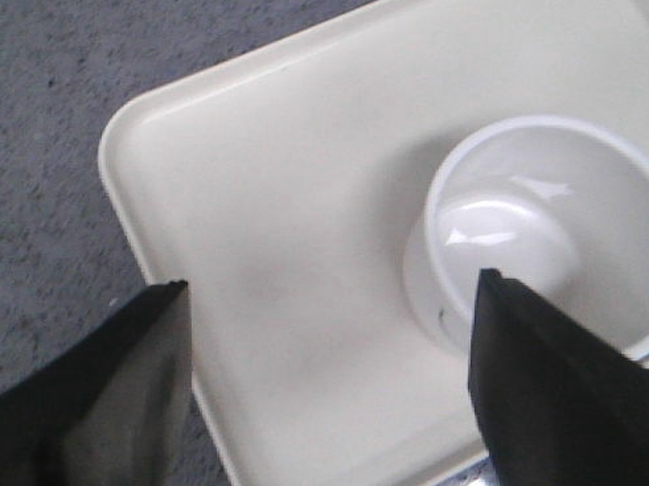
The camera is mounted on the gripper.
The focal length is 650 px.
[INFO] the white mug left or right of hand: right
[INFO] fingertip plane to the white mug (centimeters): 18.5
